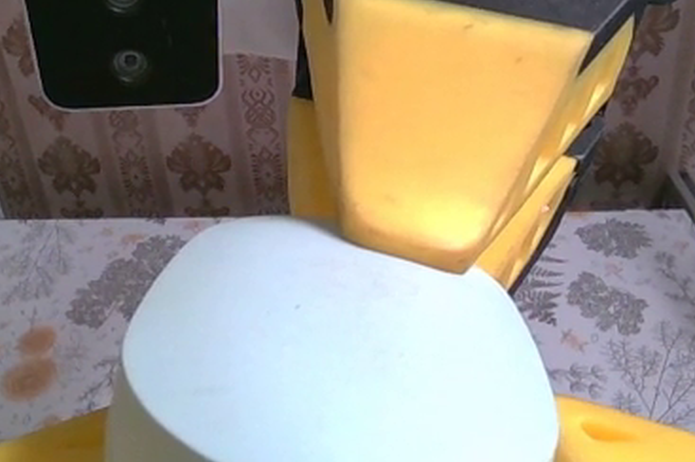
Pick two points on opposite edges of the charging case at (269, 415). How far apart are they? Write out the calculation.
Actual size ≈ 4.1 cm
Edge pixels: (108, 415), (555, 415)
Size in the image = 555 − 108 = 447 px
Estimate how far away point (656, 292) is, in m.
0.57
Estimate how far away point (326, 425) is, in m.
0.06
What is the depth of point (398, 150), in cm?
9.0
